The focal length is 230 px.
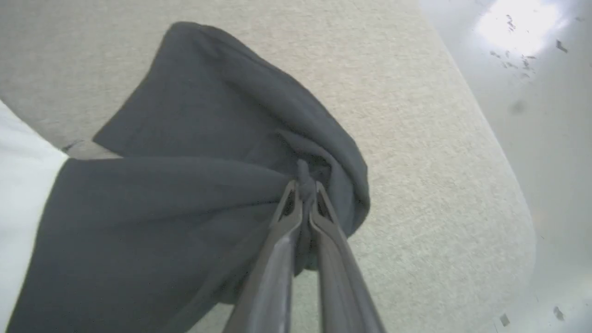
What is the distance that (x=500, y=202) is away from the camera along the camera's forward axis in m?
0.191

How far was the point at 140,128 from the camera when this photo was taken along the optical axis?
149 millimetres

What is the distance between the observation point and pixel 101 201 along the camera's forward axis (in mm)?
133

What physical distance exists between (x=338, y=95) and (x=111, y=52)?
7.17 inches

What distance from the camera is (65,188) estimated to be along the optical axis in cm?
13.1

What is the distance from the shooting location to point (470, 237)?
0.581ft

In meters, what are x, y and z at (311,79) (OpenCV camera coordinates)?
(0.014, -0.072, 0.190)

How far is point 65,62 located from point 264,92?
0.511 ft

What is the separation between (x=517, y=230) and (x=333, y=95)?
194mm

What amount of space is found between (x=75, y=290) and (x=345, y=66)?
0.802 feet

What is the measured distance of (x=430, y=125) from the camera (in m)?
0.196

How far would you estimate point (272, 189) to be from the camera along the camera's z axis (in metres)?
0.144

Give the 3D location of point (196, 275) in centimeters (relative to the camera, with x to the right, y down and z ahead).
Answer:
(-5.8, 6.5, 13.4)

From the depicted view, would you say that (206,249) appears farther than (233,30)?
No

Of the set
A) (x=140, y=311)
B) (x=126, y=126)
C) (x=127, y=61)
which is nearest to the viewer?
(x=140, y=311)

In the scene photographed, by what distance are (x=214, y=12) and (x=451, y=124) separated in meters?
0.234

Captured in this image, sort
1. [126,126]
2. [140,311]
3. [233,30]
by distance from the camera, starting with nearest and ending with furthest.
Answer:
[140,311] → [126,126] → [233,30]

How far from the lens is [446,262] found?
169 millimetres

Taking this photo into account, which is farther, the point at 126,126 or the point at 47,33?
the point at 47,33

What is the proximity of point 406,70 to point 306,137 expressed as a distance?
5.15 inches

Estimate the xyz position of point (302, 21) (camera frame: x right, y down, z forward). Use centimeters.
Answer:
(0.7, -13.6, 21.3)

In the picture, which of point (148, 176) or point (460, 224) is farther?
point (460, 224)

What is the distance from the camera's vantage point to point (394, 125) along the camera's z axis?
18.9 centimetres
